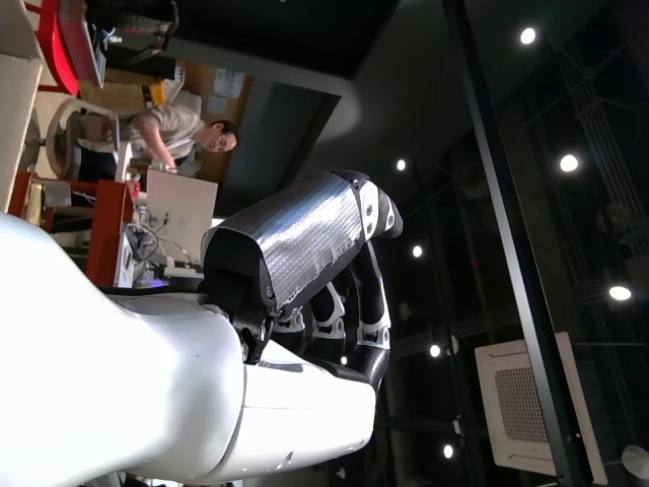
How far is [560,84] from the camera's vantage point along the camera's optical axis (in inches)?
125.98

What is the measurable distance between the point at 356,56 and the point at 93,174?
2.36m

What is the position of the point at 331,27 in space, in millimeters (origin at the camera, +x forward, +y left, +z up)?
(3184, -29, 1746)

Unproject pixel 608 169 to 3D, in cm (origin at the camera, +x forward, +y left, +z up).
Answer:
(282.6, -199.7, 54.7)

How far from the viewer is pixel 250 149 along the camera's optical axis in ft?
16.31

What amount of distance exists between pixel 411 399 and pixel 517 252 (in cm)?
441.1

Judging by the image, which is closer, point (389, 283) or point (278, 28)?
point (278, 28)

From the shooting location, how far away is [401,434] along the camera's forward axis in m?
4.71

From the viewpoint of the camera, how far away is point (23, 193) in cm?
123.5

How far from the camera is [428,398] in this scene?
14.278 feet

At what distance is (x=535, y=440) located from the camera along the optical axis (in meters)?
2.72

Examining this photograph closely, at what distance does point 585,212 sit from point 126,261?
305.4 cm

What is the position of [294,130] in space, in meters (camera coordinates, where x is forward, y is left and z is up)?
(4.628, 0.377, 1.342)

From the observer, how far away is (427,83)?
3.58 m

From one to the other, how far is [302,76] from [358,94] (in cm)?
55.0

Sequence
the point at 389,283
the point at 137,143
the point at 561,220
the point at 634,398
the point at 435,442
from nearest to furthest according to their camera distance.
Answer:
the point at 137,143 < the point at 634,398 < the point at 561,220 < the point at 435,442 < the point at 389,283

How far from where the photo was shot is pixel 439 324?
4.31 metres

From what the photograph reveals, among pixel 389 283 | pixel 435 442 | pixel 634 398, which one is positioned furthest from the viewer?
pixel 389 283

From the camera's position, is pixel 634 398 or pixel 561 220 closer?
pixel 634 398

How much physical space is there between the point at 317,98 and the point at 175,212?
8.803 feet

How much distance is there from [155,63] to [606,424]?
4288 mm

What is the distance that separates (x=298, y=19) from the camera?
10.229 feet

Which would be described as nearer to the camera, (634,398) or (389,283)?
(634,398)
